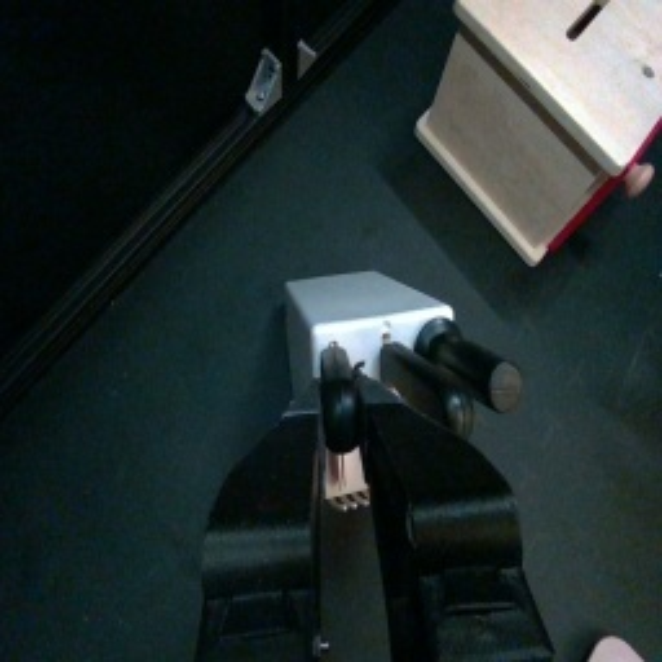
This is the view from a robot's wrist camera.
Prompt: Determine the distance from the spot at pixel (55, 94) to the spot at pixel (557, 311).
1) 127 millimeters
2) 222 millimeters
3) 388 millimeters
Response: 3)

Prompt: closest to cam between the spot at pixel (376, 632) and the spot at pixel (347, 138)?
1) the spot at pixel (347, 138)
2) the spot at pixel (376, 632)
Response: 2)

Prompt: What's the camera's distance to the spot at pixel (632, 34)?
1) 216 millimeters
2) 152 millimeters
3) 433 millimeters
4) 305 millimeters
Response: 4)

